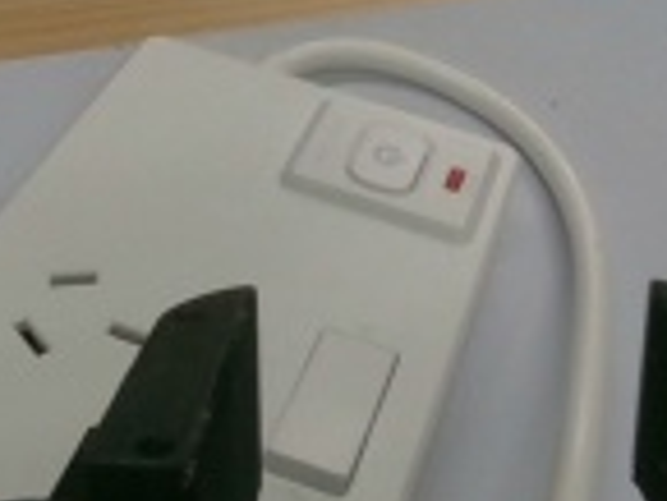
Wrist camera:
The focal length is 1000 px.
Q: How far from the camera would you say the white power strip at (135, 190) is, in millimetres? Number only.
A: 188
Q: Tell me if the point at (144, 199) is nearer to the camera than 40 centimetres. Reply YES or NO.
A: YES
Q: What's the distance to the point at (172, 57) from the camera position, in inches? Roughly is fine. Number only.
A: 8
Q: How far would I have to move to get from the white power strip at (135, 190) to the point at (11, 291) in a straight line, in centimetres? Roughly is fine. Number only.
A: 3
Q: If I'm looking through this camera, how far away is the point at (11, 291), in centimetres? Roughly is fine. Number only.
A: 17
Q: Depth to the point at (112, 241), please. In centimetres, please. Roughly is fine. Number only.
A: 18
